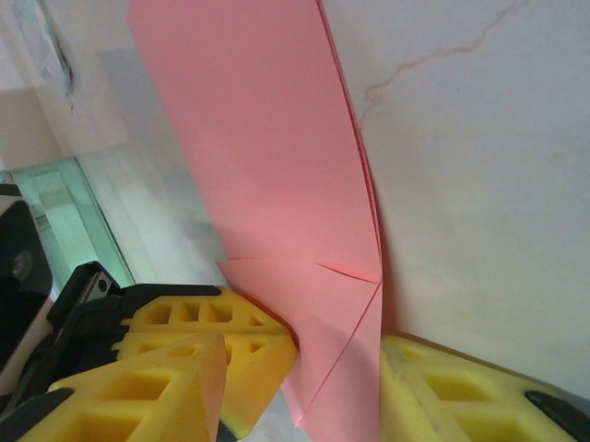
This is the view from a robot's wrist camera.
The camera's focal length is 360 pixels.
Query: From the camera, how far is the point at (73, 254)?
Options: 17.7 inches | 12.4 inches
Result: 17.7 inches
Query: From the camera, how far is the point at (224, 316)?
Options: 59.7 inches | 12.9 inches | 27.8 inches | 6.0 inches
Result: 6.0 inches
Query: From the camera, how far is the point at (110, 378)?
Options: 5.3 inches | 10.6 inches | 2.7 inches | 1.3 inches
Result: 2.7 inches
